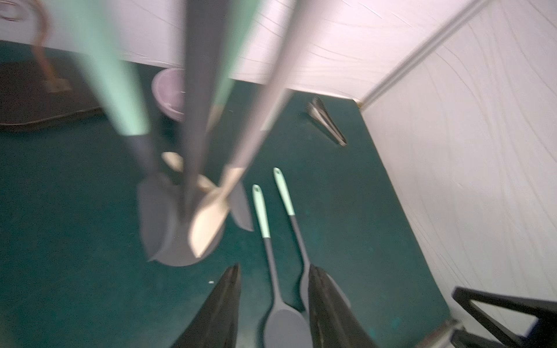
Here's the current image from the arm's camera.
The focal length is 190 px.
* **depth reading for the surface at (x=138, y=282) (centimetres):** 30.5
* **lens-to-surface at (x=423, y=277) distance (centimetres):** 56.5
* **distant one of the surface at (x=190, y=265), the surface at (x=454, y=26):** surface at (x=454, y=26)
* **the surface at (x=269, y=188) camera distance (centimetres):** 46.6
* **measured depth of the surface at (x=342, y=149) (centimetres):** 63.4
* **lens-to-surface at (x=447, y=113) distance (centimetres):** 57.4
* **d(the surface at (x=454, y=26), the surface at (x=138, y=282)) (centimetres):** 92.9
